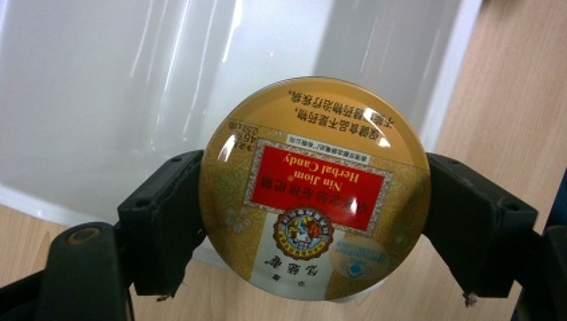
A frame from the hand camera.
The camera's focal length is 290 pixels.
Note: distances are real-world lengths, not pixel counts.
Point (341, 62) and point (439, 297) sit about twenty-one centimetres from each other.
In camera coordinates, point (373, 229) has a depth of eight centimetres.
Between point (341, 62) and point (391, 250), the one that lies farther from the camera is point (341, 62).
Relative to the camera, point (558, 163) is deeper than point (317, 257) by fifteen centimetres.
